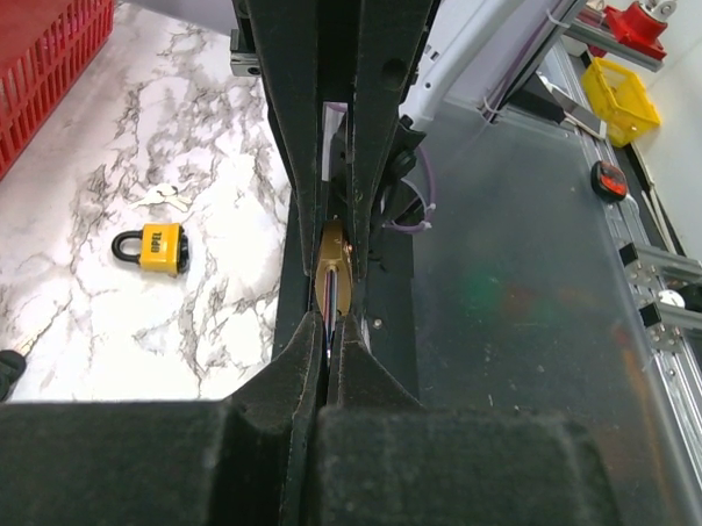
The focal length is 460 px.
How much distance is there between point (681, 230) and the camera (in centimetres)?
230.3

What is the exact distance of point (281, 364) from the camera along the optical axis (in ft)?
0.33

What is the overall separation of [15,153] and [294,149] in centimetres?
43.1

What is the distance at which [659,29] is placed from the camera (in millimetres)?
1173

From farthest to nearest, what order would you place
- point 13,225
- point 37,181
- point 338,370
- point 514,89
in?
1. point 514,89
2. point 37,181
3. point 13,225
4. point 338,370

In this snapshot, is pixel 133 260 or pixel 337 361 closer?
pixel 337 361

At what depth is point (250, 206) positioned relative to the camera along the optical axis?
0.53 meters

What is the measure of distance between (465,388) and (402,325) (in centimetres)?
9.8

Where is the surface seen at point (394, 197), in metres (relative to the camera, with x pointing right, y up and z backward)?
(0.056, 0.083, -0.581)

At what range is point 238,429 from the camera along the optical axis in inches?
1.59

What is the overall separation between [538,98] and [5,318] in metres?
0.87

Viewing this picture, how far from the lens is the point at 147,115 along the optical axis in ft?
1.79

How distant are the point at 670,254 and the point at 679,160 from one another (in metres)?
2.10

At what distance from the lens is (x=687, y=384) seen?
634mm

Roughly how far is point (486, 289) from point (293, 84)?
1.642ft

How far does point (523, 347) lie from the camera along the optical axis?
565 mm

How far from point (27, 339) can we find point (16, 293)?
4.6 centimetres

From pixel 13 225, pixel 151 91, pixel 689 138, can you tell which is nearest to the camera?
pixel 13 225

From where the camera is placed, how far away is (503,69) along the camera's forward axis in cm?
75.6

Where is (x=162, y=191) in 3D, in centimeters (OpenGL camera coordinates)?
(-20.7, 7.9, -49.8)

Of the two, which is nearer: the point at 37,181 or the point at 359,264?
the point at 359,264

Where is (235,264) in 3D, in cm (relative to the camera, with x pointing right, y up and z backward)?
(-12.3, -0.1, -48.7)

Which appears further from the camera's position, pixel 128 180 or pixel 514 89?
pixel 514 89
